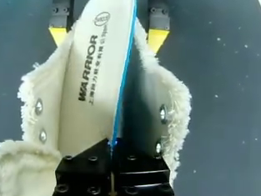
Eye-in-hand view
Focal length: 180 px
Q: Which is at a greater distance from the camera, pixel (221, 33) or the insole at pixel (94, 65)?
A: Pixel (221, 33).
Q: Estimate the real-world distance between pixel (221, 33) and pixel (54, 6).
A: 20.7 cm.
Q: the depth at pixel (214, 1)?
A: 21.4 cm.
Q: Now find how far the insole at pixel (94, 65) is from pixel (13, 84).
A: 14.0 cm.
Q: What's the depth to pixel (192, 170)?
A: 16.7 cm.
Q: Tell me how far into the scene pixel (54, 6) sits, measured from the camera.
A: 15.2 cm.
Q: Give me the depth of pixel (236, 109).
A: 18.0 cm.
